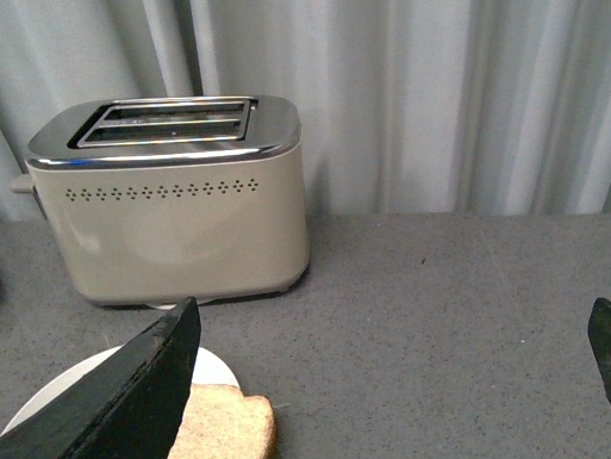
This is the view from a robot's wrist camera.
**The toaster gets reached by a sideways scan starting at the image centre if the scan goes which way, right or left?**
left

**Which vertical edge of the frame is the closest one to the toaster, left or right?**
left

